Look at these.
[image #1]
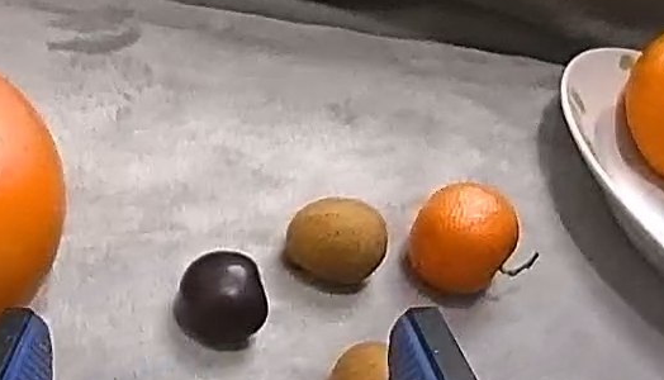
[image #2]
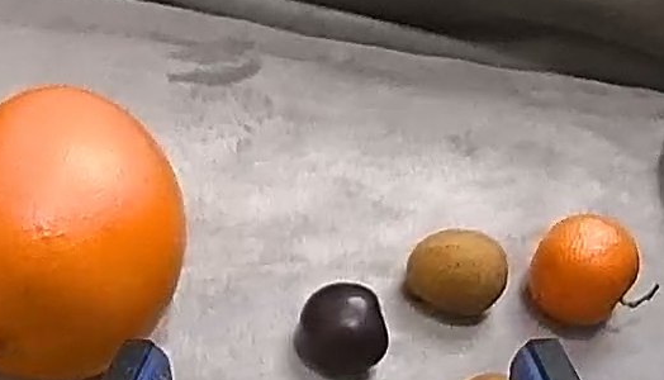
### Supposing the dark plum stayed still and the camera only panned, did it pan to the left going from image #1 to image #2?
yes

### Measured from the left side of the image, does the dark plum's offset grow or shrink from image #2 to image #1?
shrink

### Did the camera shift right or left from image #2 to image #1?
right

